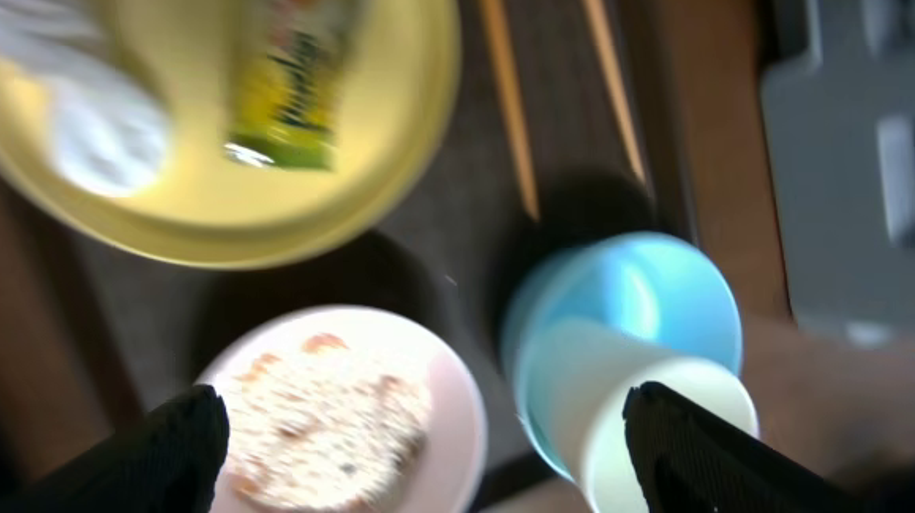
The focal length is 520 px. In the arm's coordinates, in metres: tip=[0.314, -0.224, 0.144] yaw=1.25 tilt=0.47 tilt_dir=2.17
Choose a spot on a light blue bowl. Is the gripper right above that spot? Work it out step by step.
Light blue bowl: at (634, 283)
Going straight down, the gripper lands at: (327, 274)
Offset right in the image ~ 0.160 m
Offset up in the image ~ -0.010 m
Image right, in the arm's axes = (cos(yaw), sin(yaw)) = (cos(1.25), sin(1.25)) = (0.315, 0.949)
Image up, in the arm's axes = (-sin(yaw), cos(yaw)) = (-0.949, 0.315)
Move = offset right * image right + offset up * image up = 0.160 * (0.315, 0.949) + (-0.010) * (-0.949, 0.315) = (0.060, 0.149) m
Target = tip + move = (0.314, -0.224) + (0.060, 0.149) = (0.374, -0.075) m
Length of the move = sqrt(0.060**2 + 0.149**2) = 0.161 m
Lined up (within 0.02 m)? 0.161 >= 0.02, so no
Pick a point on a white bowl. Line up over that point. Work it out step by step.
White bowl: at (372, 329)
Going straight down, the gripper lands at: (327, 274)
Offset right in the image ~ 0.015 m
Offset up in the image ~ -0.020 m
Image right, in the arm's axes = (cos(yaw), sin(yaw)) = (cos(1.25), sin(1.25)) = (0.315, 0.949)
Image up, in the arm's axes = (-sin(yaw), cos(yaw)) = (-0.949, 0.315)
Move = offset right * image right + offset up * image up = 0.015 * (0.315, 0.949) + (-0.020) * (-0.949, 0.315) = (0.024, 0.008) m
Target = tip + move = (0.314, -0.224) + (0.024, 0.008) = (0.338, -0.216) m
Length of the move = sqrt(0.024**2 + 0.008**2) = 0.025 m
Already lined up (within 0.02 m)? 0.025 >= 0.02, so no
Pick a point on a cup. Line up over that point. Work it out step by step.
Cup: at (585, 362)
Going straight down, the gripper lands at: (327, 274)
Offset right in the image ~ 0.098 m
Offset up in the image ~ -0.031 m
Image right, in the arm's axes = (cos(yaw), sin(yaw)) = (cos(1.25), sin(1.25)) = (0.315, 0.949)
Image up, in the arm's axes = (-sin(yaw), cos(yaw)) = (-0.949, 0.315)
Move = offset right * image right + offset up * image up = 0.098 * (0.315, 0.949) + (-0.031) * (-0.949, 0.315) = (0.060, 0.083) m
Target = tip + move = (0.314, -0.224) + (0.060, 0.083) = (0.374, -0.141) m
Length of the move = sqrt(0.060**2 + 0.083**2) = 0.102 m
Already lined up (within 0.02 m)? 0.102 >= 0.02, so no
